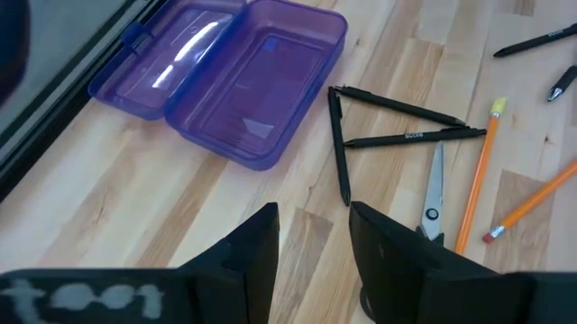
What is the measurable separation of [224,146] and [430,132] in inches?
8.66

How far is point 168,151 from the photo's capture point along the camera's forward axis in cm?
33.7

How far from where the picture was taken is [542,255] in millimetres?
249

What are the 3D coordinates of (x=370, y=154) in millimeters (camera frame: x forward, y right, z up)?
(308, 85, 11)

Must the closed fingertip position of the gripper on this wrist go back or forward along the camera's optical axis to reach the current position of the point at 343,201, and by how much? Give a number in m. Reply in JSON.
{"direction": "forward", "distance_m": 0.179}

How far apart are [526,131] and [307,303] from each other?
281mm

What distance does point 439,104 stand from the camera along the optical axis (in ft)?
1.062

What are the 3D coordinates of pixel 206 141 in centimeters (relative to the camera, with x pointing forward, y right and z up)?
(32.5, -9.4, 2.6)

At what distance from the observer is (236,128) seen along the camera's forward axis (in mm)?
337

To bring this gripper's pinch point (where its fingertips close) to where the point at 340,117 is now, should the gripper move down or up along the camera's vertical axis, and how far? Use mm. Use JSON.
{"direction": "up", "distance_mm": 73}

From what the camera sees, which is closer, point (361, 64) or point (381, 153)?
point (381, 153)

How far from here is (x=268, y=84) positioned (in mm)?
360

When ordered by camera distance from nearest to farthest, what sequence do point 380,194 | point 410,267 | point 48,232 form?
point 410,267 → point 380,194 → point 48,232

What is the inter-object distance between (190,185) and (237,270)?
0.273 m

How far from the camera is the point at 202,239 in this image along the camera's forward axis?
0.945ft

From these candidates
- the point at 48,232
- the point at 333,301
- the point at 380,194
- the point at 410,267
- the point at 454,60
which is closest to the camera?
the point at 410,267

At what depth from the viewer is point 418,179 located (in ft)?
0.951

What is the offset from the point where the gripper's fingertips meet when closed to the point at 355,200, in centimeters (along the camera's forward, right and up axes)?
(17.8, 5.4, -1.6)

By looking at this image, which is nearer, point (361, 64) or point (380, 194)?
point (380, 194)

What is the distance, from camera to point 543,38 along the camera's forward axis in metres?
0.338

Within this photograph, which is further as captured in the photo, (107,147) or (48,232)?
(107,147)

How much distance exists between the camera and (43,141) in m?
0.355

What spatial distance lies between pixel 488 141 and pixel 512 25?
0.180 metres

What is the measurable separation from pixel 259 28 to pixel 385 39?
17.0 centimetres

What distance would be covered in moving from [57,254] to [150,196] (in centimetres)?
10.7

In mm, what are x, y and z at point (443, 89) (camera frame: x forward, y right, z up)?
(332, 175, 86)

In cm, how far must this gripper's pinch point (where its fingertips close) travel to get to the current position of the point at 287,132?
19.8
